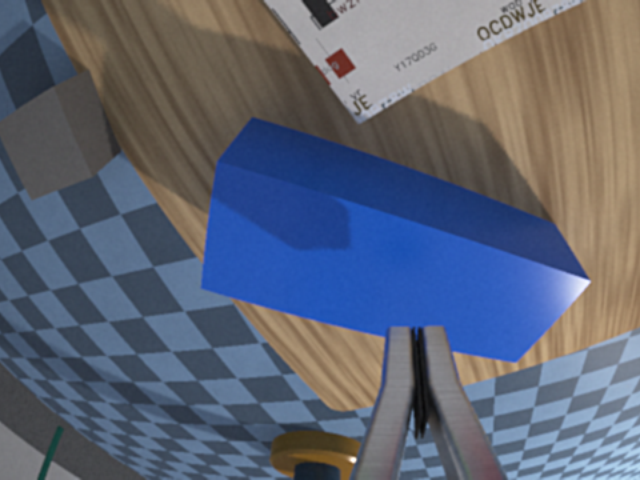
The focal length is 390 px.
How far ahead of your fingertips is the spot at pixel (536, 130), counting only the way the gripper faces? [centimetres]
6.7
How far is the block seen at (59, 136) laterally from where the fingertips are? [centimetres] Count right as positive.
-14.0
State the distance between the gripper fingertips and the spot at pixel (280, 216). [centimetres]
6.0
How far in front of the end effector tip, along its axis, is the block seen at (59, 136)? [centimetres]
3.9
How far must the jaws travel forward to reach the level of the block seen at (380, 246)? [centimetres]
2.4
